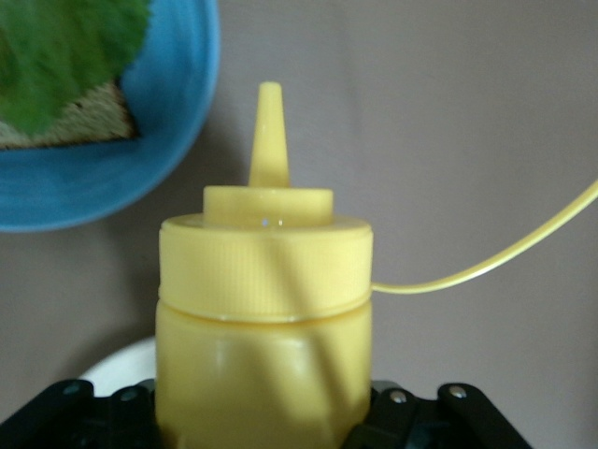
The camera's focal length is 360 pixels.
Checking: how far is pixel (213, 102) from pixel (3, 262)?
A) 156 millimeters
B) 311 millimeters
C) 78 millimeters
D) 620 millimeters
A)
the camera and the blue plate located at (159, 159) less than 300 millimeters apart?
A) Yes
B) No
A)
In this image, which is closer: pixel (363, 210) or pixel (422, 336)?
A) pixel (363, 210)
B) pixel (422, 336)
A)
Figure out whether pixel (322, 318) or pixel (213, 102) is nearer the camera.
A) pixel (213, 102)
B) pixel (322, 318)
B)
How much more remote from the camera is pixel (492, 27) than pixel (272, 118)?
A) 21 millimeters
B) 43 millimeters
B)
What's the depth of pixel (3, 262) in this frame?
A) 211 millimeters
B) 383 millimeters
A)
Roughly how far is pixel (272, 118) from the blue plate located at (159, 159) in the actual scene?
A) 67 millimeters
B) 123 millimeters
A)
